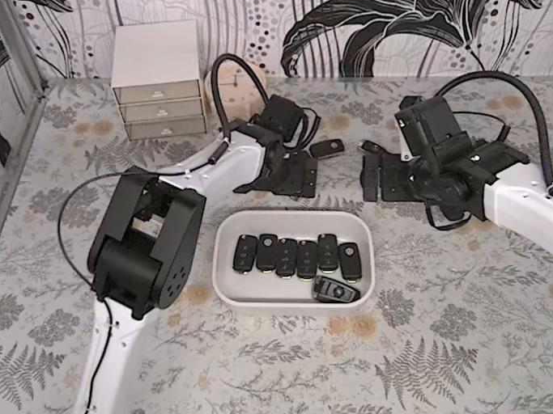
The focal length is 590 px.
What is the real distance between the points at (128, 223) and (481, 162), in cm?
38.0
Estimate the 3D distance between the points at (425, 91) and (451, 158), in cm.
55.3
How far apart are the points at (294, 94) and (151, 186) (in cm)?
63.5
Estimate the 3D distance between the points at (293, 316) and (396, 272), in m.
0.18
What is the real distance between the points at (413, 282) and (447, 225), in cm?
23.6
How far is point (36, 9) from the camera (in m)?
1.13
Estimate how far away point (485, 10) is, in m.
1.15
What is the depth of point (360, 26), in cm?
117.8
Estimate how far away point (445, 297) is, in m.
0.93
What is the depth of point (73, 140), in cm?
114.3
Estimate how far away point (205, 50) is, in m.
1.22
